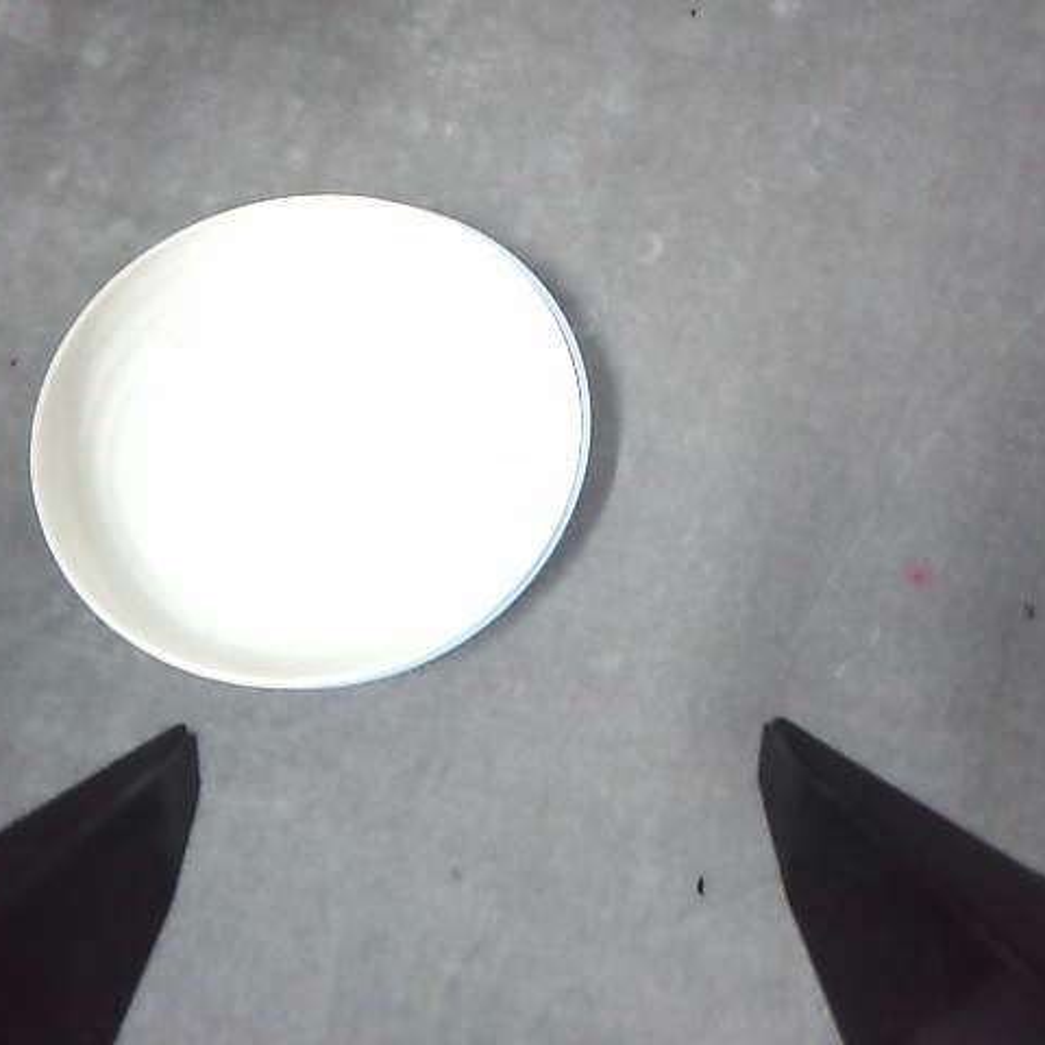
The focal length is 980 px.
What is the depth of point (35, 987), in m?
0.09
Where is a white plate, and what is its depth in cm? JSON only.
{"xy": [310, 434], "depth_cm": 39.2}
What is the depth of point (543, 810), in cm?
34.0
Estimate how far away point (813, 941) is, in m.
0.11
